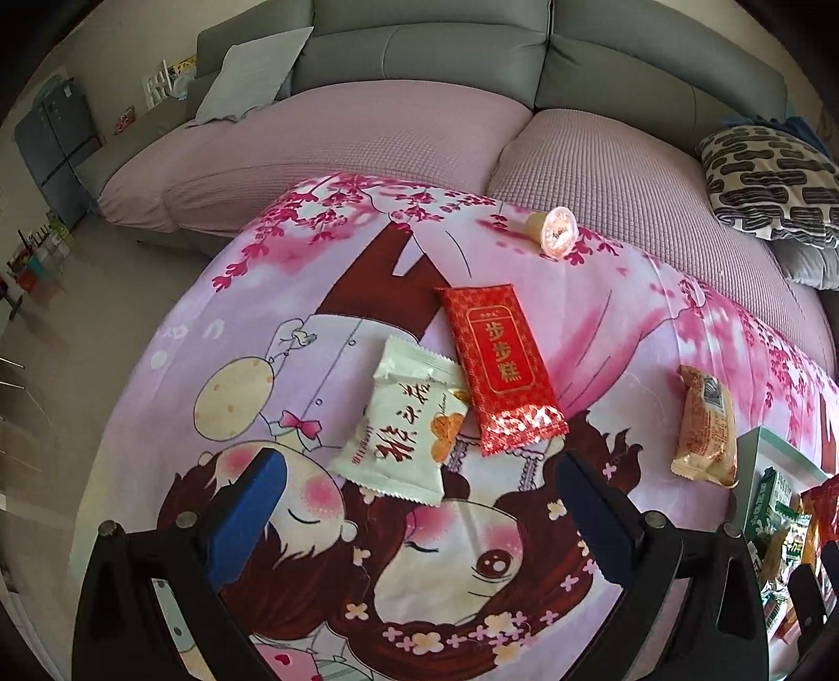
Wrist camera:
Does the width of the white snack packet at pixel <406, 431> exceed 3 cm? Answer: yes
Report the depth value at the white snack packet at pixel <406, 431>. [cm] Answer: I'd estimate 17.0 cm.
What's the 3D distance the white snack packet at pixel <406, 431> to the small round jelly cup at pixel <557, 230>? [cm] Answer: Close to 20.7 cm.
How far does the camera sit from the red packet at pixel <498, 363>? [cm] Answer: 19.3 cm.
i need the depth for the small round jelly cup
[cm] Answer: About 24.0 cm.
